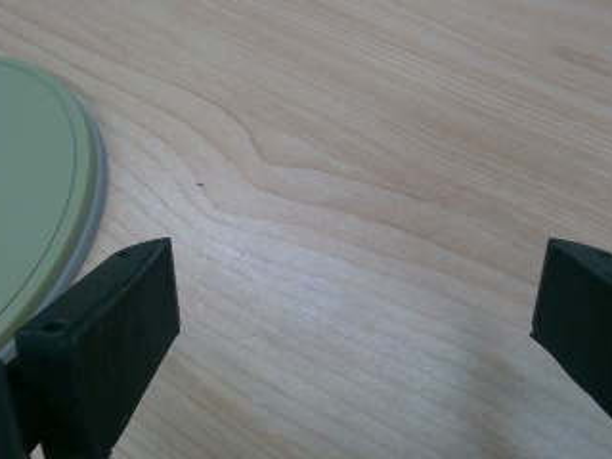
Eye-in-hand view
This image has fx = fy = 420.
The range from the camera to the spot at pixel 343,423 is 11.1 cm.
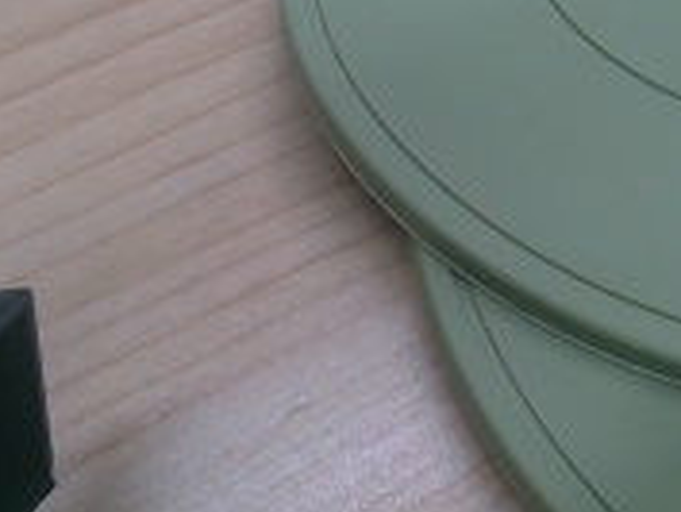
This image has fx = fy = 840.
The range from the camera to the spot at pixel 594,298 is 9.4 cm.
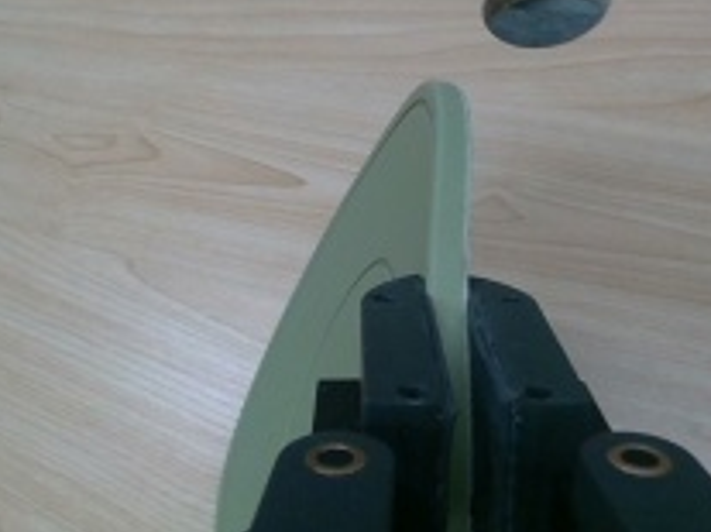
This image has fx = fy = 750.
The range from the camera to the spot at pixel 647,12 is 27.9 cm.
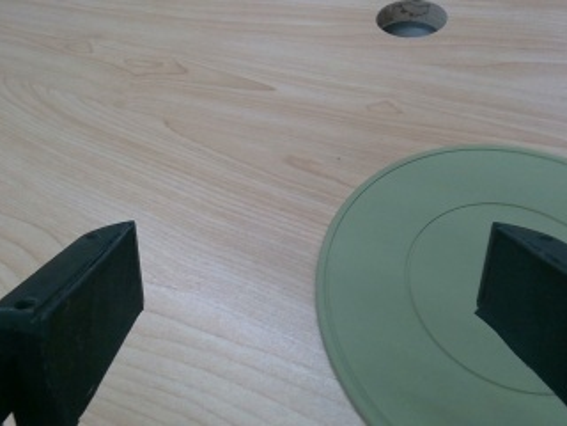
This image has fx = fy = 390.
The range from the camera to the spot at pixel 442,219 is 18.2 cm.
